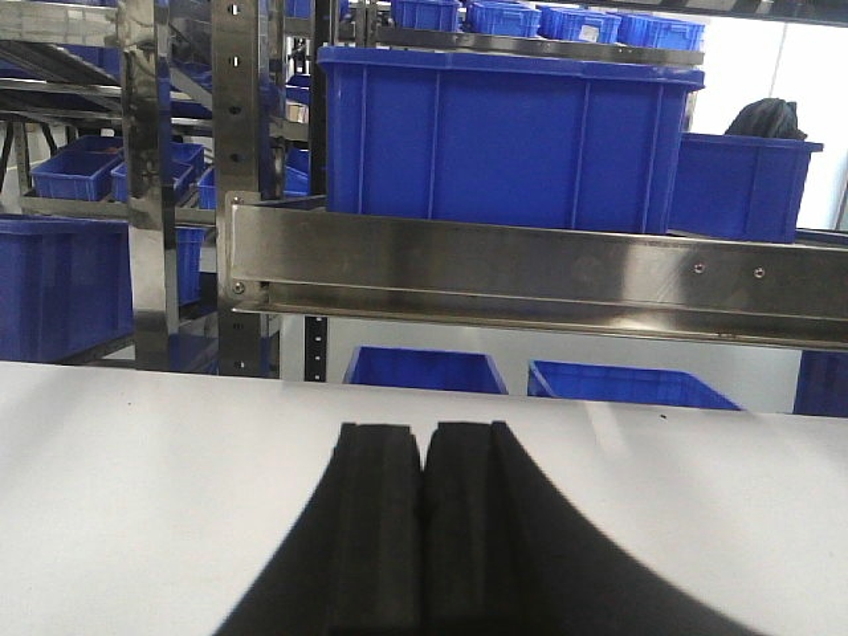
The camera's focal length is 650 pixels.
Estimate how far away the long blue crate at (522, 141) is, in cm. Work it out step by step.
Physical size ~ 32.7 cm
Edge pixels: (329, 129), (677, 151)
Size in pixels = sqrt((677 - 329)**2 + (151 - 129)**2) = 349 px
Distance from the camera = focal length * physical size / size in pixels = 650 * 32.7 / 349 = 60.9 cm
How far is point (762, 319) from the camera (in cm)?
65.7
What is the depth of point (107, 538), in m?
0.43
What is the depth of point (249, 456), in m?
0.53
